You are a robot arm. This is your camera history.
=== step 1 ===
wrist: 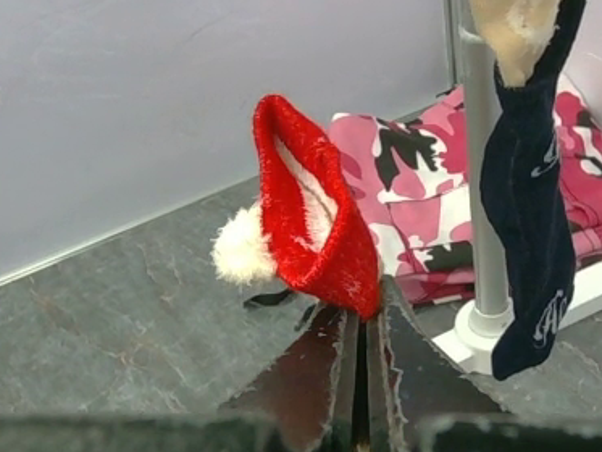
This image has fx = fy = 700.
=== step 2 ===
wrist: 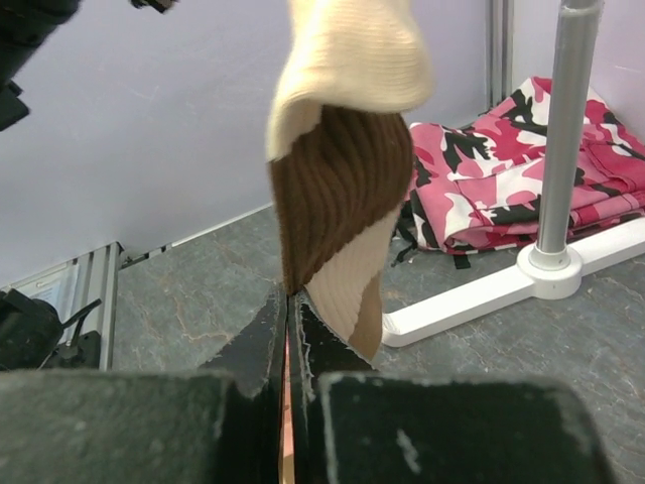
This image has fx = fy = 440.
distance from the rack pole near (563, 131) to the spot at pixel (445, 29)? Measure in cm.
~44.9 centimetres.
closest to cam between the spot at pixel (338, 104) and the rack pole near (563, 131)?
The spot at pixel (338, 104).
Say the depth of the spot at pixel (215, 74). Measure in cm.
~63.0 centimetres.
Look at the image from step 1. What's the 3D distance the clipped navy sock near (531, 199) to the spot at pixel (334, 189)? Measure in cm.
~13.2 centimetres.
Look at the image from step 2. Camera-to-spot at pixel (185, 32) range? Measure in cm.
~58.8 centimetres.
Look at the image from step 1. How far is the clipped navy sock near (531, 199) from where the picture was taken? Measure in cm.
~23.8 centimetres.
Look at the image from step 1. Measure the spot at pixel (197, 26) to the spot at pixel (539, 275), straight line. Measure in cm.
~57.2 centimetres.
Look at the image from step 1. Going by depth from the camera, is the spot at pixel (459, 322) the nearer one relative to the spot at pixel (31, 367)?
Yes.
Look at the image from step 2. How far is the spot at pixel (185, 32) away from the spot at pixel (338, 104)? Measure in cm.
~57.8 centimetres.
